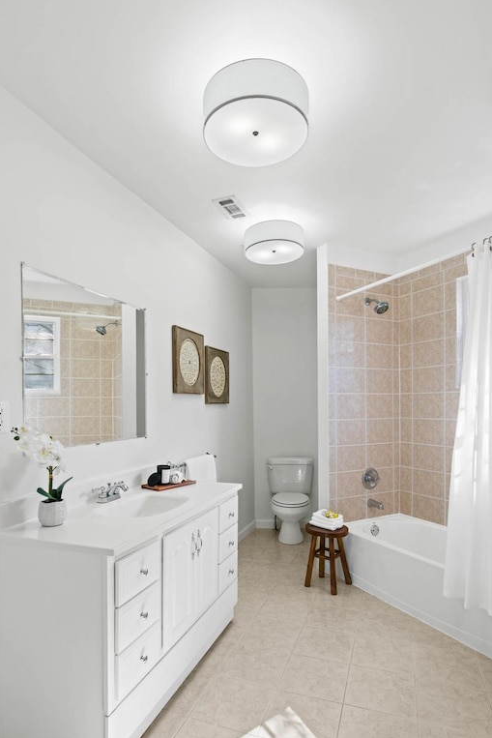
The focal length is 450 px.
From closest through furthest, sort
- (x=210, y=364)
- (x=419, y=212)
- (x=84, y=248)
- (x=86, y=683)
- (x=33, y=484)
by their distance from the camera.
(x=86, y=683)
(x=33, y=484)
(x=84, y=248)
(x=419, y=212)
(x=210, y=364)

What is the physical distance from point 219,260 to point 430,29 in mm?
2429

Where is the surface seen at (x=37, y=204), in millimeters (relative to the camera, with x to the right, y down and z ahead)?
(-865, -675, 1894)

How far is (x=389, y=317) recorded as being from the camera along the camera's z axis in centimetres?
384

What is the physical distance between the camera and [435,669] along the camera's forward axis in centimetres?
210

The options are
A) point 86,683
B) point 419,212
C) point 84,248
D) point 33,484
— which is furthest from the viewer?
point 419,212

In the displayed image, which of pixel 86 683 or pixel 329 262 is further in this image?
pixel 329 262

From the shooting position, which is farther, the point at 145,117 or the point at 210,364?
the point at 210,364

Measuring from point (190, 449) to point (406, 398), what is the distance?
6.07 ft

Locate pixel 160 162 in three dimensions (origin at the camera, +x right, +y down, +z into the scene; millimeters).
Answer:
(-423, -1012, 2303)

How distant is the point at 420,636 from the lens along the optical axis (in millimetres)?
2404

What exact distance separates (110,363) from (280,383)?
2.62m

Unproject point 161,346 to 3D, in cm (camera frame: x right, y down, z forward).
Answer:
(-53, -13, 282)

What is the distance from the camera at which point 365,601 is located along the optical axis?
2.84 metres

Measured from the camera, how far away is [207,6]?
1.44 m

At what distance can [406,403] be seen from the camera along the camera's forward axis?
377 cm

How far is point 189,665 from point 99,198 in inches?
89.8

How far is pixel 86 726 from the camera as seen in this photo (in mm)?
1400

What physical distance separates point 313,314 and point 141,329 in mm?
2505

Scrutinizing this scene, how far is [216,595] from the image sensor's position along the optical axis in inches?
90.3

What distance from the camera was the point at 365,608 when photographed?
108 inches

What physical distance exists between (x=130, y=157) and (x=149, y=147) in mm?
132

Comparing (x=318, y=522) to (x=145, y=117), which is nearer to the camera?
(x=145, y=117)
